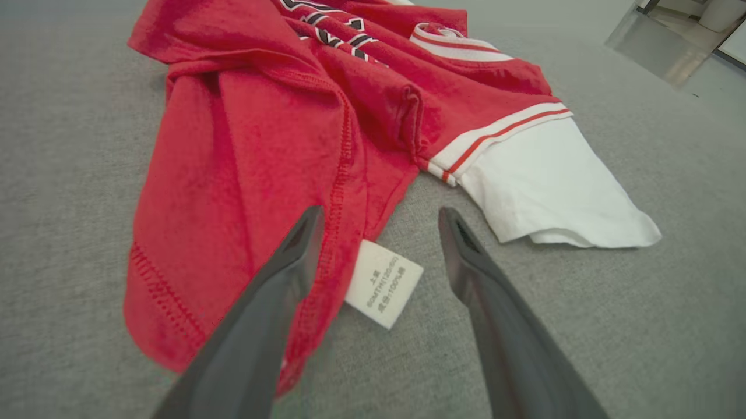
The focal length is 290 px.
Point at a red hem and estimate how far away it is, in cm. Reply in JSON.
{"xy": [165, 309], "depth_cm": 10.1}
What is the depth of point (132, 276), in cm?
10.3
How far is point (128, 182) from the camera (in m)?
0.135
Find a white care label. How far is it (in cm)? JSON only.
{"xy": [384, 281], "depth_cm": 11.1}
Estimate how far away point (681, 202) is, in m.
0.217
